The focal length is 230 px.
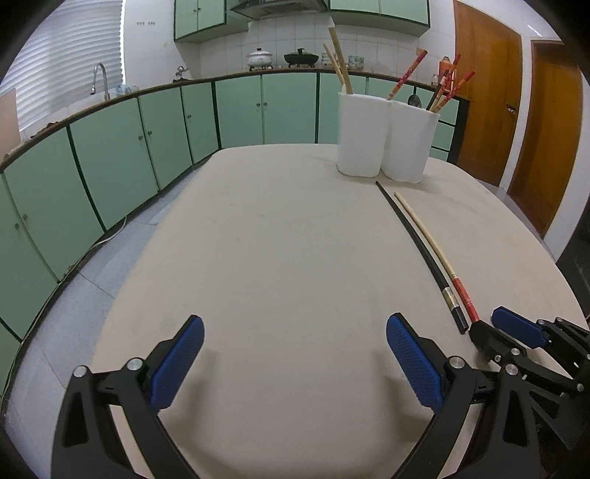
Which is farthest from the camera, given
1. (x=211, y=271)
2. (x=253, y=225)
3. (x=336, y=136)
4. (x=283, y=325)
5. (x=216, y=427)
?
(x=336, y=136)

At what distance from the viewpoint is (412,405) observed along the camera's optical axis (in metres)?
0.096

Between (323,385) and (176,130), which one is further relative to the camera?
(176,130)

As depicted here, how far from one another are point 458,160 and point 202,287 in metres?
2.628

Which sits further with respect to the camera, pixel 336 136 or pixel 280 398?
pixel 336 136

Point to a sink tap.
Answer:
(106, 86)

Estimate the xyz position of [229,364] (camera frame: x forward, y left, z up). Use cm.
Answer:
(12.1, 4.0, -6.9)

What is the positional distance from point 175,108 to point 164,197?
0.677 m

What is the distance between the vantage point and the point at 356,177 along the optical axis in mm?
314

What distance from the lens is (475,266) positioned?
178 millimetres

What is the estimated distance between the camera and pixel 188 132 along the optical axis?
4.792 ft

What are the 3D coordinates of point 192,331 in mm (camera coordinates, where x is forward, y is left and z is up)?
(99, 51, -40)

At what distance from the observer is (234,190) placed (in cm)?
28.3

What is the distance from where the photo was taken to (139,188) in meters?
1.155

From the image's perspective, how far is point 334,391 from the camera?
0.109m

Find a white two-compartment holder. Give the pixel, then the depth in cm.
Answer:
[384, 136], 27.3 cm

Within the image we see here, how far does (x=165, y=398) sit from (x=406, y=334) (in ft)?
0.343

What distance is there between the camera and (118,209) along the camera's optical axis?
104.1 centimetres

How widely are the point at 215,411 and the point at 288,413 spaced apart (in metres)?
0.041
